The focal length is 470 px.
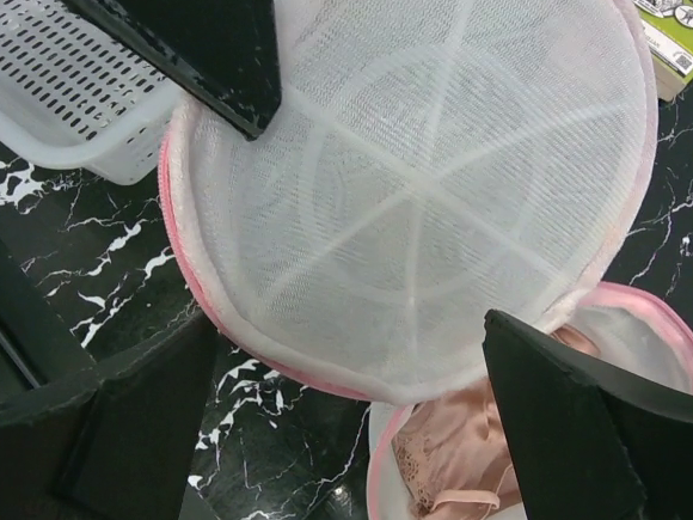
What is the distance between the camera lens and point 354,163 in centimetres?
13.1

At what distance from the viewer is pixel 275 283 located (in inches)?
5.11

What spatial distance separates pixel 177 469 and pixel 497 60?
0.461 ft

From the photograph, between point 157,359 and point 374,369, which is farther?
point 374,369

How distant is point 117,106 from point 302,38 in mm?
338

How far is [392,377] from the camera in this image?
5.96 inches

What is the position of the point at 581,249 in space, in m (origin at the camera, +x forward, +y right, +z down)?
(0.161, 0.082, -0.004)

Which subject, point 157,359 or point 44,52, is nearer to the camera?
point 157,359

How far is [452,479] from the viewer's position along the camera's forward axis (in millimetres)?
282

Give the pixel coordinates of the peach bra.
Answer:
(473, 466)

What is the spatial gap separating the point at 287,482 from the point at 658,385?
0.907 ft

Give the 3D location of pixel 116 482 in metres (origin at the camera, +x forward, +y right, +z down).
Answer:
(0.088, -0.043, 0.042)

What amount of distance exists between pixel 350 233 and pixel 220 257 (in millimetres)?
38

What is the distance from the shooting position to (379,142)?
0.432ft

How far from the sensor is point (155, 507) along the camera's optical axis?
0.10 metres

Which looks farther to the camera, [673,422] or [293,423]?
[293,423]

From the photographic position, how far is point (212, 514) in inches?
11.93

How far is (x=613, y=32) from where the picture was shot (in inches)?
5.27
